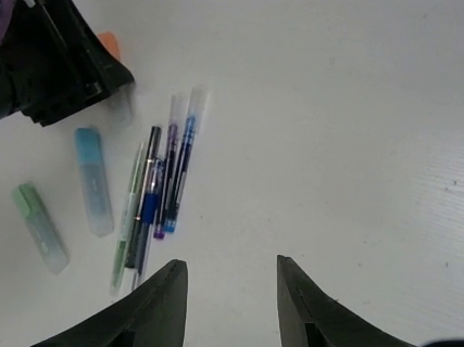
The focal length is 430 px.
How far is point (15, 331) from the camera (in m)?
0.460
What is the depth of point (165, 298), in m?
0.110
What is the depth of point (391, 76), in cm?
33.9
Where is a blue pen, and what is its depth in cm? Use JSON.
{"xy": [197, 102], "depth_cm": 41.4}
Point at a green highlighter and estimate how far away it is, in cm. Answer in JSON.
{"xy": [25, 196], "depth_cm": 47.4}
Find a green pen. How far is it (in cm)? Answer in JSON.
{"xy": [137, 175], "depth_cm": 42.6}
